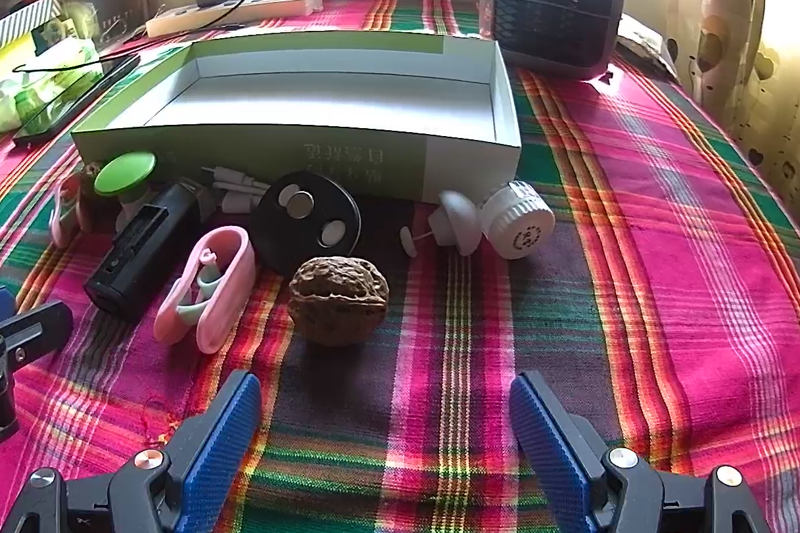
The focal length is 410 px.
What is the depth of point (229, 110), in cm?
24.1
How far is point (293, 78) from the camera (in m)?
0.271
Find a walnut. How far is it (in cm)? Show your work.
Pixel: (338, 298)
Opposite edges: (288, 301), (387, 301)
Apparent span = 387 - 288 = 99 px
Actual span ≈ 3.0 cm
Distance = focal length * actual span / apparent span = 410 * 3.0 / 99 = 12.4 cm
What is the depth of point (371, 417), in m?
0.116
